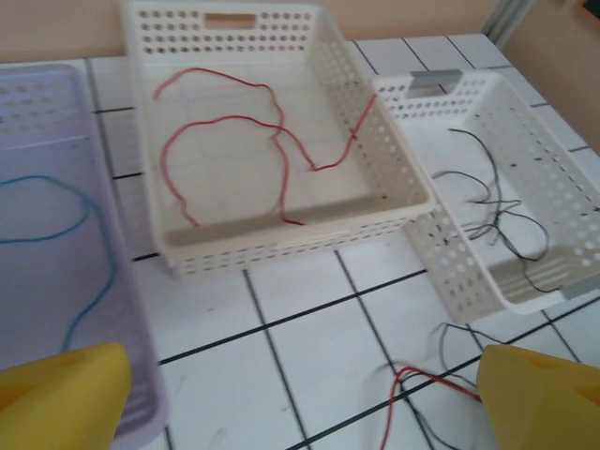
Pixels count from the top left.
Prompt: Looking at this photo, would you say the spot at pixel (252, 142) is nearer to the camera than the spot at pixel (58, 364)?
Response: No

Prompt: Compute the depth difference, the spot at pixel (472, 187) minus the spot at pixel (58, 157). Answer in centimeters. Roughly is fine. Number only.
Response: 10

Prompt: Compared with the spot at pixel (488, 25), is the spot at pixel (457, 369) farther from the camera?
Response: No

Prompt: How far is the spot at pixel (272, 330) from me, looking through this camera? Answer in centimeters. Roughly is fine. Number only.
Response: 34

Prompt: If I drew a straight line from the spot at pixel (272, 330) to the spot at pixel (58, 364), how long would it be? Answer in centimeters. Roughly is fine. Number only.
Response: 27

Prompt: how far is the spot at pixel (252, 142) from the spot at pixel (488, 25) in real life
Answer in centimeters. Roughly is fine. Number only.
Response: 59

